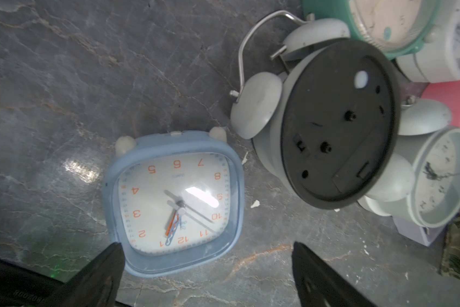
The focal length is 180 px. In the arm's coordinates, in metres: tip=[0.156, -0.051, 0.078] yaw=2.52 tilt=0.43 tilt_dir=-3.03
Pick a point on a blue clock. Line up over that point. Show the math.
Blue clock: pixel (174, 204)
Spot straight below the gripper: (192, 214)
Offset right in the image ≈ -0.012 m
Offset up in the image ≈ 0.008 m
Image right, in the arm's axes = (cos(yaw), sin(yaw)) = (cos(2.52), sin(2.52)) = (-0.813, 0.582)
Image up, in the arm's axes = (-sin(yaw), cos(yaw)) = (-0.582, -0.813)
Move = offset right · image right + offset up · image up = -0.012 · (-0.813, 0.582) + 0.008 · (-0.582, -0.813) = (0.005, -0.013) m
Goal = tip + move = (0.156, -0.051) + (0.005, -0.013) = (0.161, -0.064) m
Length of the move = √(0.005² + (-0.013)²) = 0.014 m
Lined up before the move (within 0.02 m)? 0.014 < 0.02, so yes
